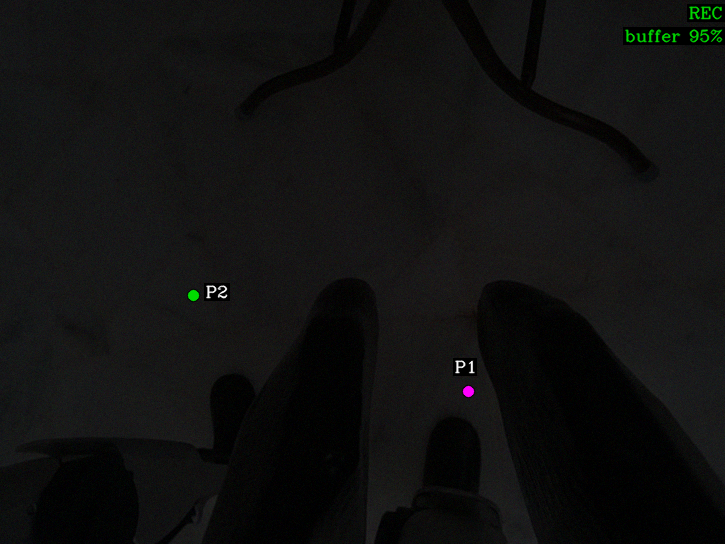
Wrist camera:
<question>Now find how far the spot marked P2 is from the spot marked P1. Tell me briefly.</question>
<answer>I'd say 45.4 cm.</answer>
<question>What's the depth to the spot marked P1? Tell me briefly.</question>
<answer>Depth: 64.0 cm.</answer>
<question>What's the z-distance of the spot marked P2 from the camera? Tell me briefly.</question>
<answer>The camera is 74.1 cm from the spot marked P2.</answer>
